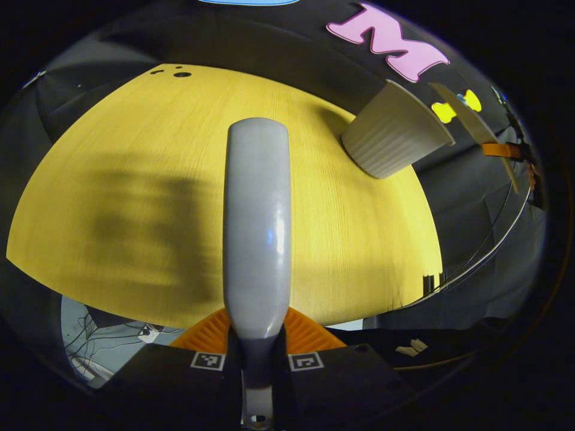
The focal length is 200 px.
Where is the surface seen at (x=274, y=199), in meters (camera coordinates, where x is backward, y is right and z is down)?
(-0.103, -0.007, -0.010)

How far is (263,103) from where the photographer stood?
0.35 meters

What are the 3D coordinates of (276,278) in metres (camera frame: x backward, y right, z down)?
(-0.097, -0.005, 0.038)

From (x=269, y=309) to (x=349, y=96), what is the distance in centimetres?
70.6

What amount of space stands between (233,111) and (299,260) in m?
0.31

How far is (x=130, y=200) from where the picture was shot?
0.16 m

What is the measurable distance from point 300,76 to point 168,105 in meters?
0.44

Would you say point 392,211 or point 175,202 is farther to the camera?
point 392,211

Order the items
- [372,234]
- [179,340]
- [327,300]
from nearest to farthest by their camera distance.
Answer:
[179,340] < [327,300] < [372,234]

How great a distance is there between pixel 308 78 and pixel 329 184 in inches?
17.80

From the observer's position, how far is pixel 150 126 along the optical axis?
203mm

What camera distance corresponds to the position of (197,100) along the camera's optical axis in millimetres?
267

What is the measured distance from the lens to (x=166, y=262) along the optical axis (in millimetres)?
163

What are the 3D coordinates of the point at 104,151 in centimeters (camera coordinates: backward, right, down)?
(-15.7, -24.4, -10.5)

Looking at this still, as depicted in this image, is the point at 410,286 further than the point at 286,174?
Yes

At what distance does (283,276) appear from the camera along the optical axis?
0.326 feet

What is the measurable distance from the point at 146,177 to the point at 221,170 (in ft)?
0.33

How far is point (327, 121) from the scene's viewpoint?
447 mm

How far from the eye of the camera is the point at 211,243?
0.644ft

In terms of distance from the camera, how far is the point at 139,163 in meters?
0.18

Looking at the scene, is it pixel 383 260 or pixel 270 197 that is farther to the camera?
pixel 383 260

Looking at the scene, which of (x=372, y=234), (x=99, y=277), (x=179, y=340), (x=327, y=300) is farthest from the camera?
(x=372, y=234)

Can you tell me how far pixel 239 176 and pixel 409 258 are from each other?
1.483ft
